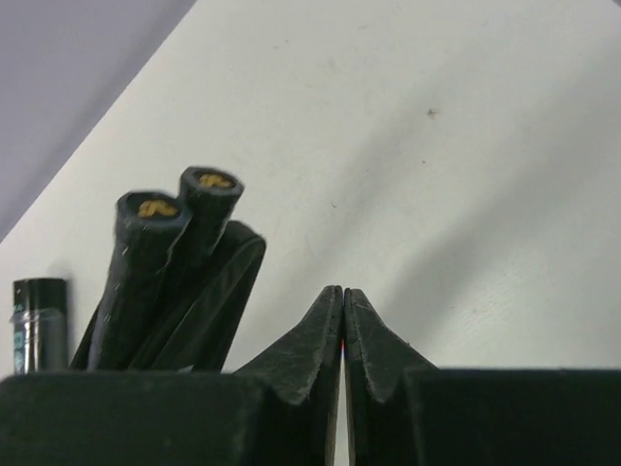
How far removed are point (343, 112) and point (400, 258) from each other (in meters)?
0.181

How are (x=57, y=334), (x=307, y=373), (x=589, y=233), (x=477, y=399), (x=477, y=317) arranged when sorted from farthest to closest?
(x=57, y=334) > (x=477, y=317) > (x=589, y=233) > (x=307, y=373) > (x=477, y=399)

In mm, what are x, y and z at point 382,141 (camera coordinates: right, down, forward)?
(79, -99, 495)

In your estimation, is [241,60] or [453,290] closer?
[453,290]

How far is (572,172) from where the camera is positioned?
392 mm

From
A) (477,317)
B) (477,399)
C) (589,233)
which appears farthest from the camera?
(477,317)

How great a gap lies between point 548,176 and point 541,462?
1.414 ft

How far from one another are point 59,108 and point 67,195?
0.137m

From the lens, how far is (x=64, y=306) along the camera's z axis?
28.93 inches

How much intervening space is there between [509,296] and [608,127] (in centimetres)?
17.2

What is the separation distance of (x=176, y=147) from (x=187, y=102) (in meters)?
0.065

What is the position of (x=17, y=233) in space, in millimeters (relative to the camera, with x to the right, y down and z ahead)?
(-512, 1, 845)

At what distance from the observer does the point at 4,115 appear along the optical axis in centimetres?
70.3

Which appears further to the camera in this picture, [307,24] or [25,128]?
[25,128]

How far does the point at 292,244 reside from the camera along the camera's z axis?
54.2 cm

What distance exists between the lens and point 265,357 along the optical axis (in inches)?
3.43

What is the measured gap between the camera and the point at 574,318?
38.0 centimetres

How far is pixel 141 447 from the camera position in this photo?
31mm

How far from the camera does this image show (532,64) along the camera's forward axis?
1.379 feet

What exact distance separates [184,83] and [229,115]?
10.3 centimetres

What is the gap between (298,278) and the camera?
1.748 ft

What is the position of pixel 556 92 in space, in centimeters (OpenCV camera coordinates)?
(22.8, -13.0, 40.6)

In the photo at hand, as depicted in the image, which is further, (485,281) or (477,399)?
(485,281)
